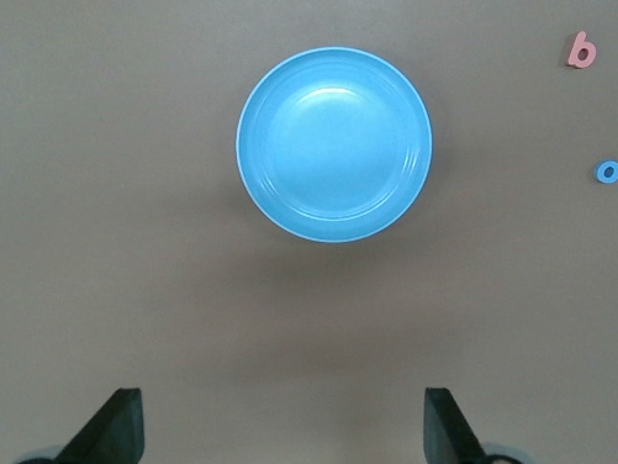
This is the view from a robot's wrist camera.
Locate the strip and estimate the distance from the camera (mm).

strip not visible

Locate the blue plate and estimate the distance from the camera (mm).

x=336, y=143, 498 mm

At which pixel can you see a brown desk, and how far away, in mm?

x=101, y=225, 534 mm

